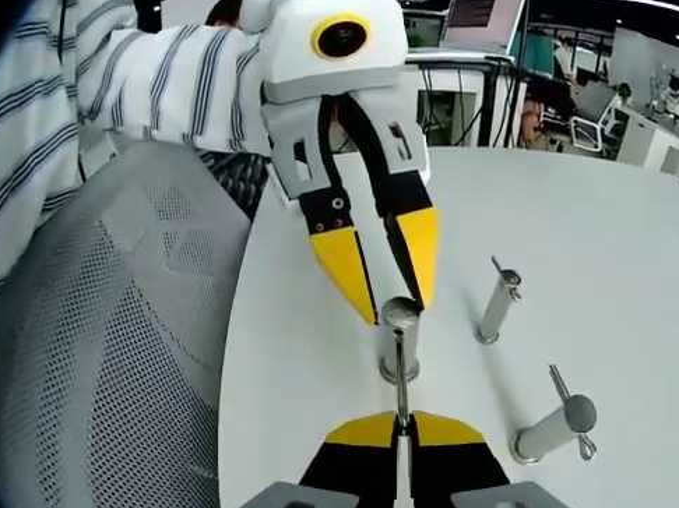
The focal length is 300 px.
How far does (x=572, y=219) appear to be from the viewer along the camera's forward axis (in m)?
0.287

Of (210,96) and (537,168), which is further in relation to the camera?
(537,168)

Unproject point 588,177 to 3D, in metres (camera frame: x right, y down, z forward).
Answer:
(0.435, -0.154, 0.380)

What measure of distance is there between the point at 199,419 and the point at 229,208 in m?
0.230

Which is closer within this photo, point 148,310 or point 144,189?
point 148,310

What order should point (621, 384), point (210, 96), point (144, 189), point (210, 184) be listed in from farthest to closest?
point (210, 184) > point (144, 189) > point (210, 96) > point (621, 384)

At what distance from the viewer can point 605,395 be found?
12.8 centimetres

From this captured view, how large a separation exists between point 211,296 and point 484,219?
29.5 cm

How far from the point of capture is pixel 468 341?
0.622ft

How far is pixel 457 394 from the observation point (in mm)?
161

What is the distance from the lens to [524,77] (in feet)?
4.110

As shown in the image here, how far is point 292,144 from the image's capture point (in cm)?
14.4

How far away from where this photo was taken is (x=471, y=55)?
412mm

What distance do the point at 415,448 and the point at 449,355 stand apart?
0.120m

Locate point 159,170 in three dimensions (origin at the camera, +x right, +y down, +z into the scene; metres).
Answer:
(-0.182, -0.086, 0.250)

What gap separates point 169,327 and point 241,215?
0.558 feet

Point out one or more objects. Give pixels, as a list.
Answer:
- grey mesh chair [105,404]
- loose cotter pin [400,385]

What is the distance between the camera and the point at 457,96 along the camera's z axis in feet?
6.308
